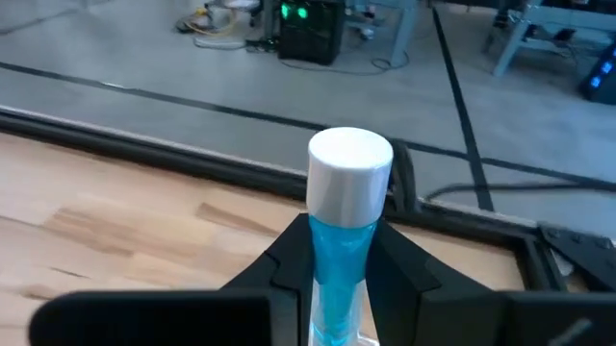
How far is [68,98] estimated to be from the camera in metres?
1.993

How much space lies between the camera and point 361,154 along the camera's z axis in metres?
0.080

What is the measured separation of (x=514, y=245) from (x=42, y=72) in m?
2.932

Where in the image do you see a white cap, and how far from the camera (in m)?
[350, 165], 0.076 m

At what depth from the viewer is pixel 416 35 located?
11.441 feet

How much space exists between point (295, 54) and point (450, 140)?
57.86 inches

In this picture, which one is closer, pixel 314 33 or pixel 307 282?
pixel 307 282

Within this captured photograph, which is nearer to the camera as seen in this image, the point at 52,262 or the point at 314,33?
the point at 52,262

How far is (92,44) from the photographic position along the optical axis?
2.618 meters

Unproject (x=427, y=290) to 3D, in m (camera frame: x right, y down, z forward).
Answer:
(0.023, 0.022, 0.059)

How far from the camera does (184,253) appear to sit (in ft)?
0.854

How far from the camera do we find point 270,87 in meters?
2.317

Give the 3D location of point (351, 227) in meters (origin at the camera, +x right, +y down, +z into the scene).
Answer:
(0.012, 0.014, 0.084)

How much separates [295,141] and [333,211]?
178.5cm

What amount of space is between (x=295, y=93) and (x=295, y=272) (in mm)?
2303

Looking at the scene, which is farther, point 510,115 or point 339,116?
point 510,115

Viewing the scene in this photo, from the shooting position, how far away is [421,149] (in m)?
1.901

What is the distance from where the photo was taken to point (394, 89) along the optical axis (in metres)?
2.454
